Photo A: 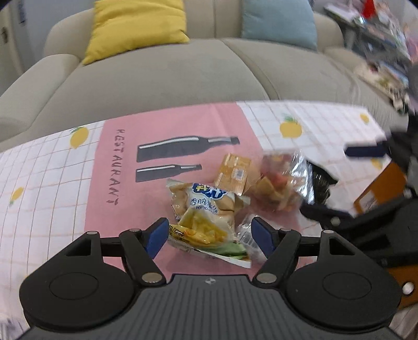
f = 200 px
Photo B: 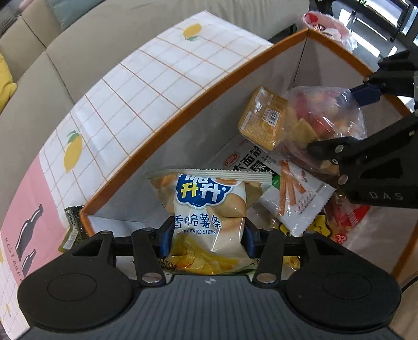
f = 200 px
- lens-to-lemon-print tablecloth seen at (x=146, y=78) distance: 29.7 cm.
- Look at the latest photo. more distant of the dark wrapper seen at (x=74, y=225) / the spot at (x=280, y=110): The dark wrapper seen at (x=74, y=225).
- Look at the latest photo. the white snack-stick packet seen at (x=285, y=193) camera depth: 18.5 cm.
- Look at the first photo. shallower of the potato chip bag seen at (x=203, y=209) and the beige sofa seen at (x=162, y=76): The potato chip bag.
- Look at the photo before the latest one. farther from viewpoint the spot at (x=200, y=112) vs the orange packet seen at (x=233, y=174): The spot at (x=200, y=112).
